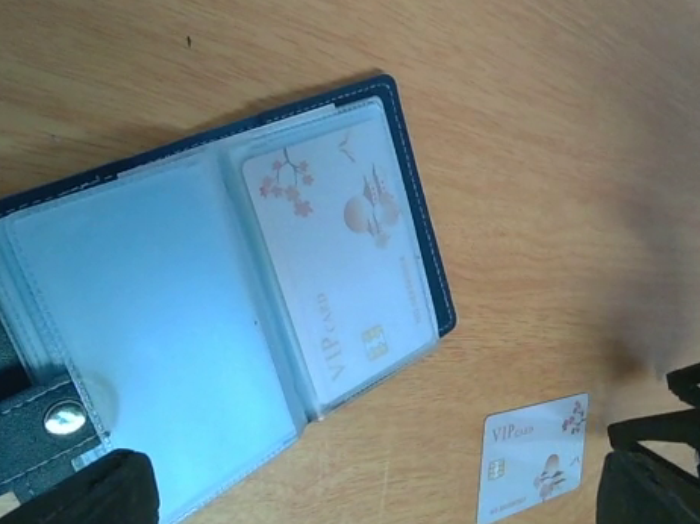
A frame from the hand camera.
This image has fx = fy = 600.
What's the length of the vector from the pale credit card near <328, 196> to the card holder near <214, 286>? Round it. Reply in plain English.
Close to 2 inches.
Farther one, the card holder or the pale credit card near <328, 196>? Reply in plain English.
The pale credit card, by depth.
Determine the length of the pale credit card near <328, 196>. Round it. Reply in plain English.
It comes to about 3 inches.
